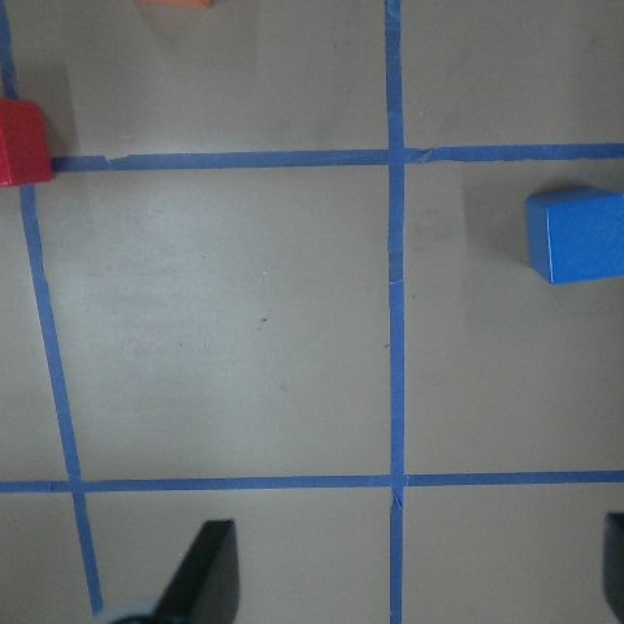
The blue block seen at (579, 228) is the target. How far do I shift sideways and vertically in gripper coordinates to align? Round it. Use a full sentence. The alignment correction needed for the blue block seen at (579, 228) in the tool frame is 11 centimetres to the right and 8 centimetres up.
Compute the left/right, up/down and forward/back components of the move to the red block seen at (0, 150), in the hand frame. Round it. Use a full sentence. Relative to the gripper's fingertips, the red block seen at (0, 150) is positioned 23 centimetres to the left, 13 centimetres up and 20 centimetres forward.
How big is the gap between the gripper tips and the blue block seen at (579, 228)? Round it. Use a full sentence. The gap from the gripper tips to the blue block seen at (579, 228) is around 26 centimetres.
